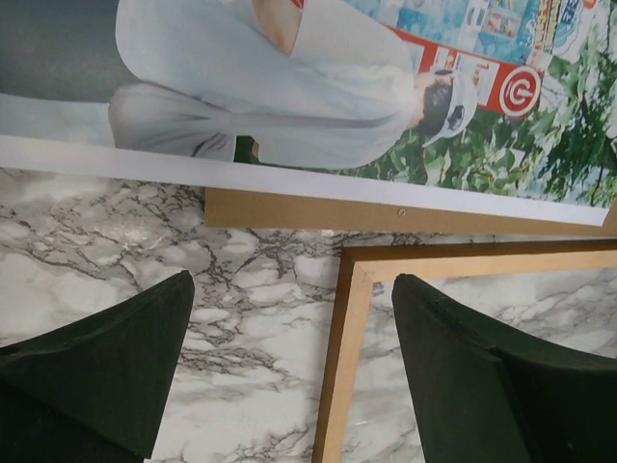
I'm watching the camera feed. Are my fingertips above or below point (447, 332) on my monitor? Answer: above
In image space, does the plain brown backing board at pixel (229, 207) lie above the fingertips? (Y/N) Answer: Y
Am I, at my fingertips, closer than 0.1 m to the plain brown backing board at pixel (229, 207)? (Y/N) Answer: Y
